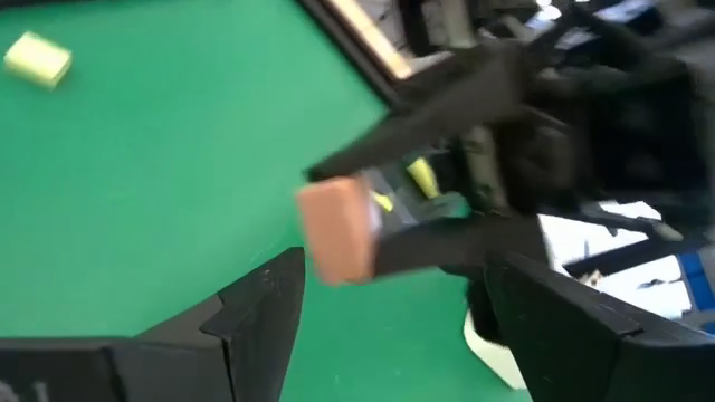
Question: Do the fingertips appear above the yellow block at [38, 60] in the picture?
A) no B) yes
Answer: A

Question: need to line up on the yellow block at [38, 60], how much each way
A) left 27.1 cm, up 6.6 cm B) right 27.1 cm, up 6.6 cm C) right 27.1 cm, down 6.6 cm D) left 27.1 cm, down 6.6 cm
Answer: A

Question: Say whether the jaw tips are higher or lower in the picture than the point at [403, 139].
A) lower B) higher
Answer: A

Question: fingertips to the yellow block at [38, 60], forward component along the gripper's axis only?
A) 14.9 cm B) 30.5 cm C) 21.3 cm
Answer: C

